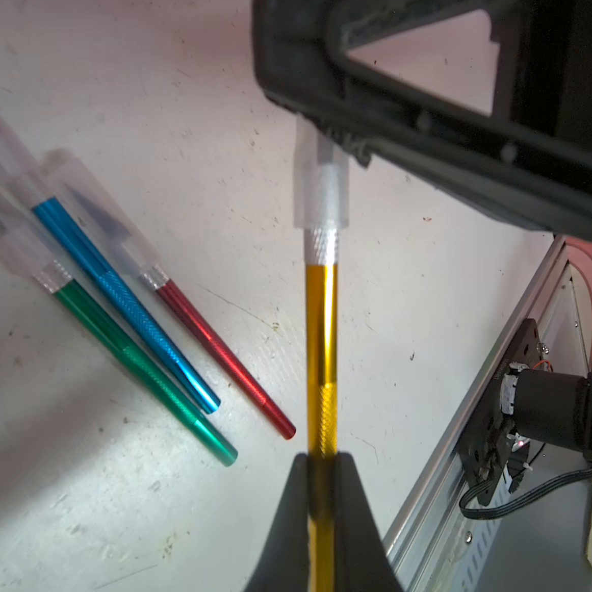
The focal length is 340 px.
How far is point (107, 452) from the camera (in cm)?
12.2
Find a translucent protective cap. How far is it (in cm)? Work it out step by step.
Pixel: (88, 202)
Edge pixels: (87, 231), (117, 205)
Apparent size = sqrt((117 - 87)^2 + (231 - 205)^2) = 40 px
Real size: about 1.3 cm
Distance = focal length * real size / apparent size = 340 * 1.3 / 40 = 11.1 cm
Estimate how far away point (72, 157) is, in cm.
11.8
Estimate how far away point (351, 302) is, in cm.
20.8
